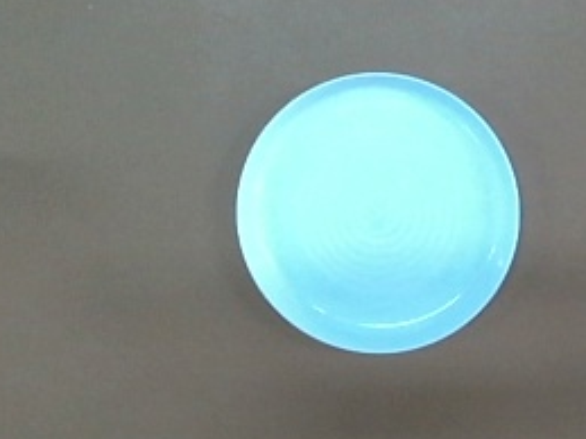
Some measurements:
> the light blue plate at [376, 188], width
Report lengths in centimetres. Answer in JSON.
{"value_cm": 18.4}
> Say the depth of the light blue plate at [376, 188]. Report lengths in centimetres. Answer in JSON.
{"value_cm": 58.2}
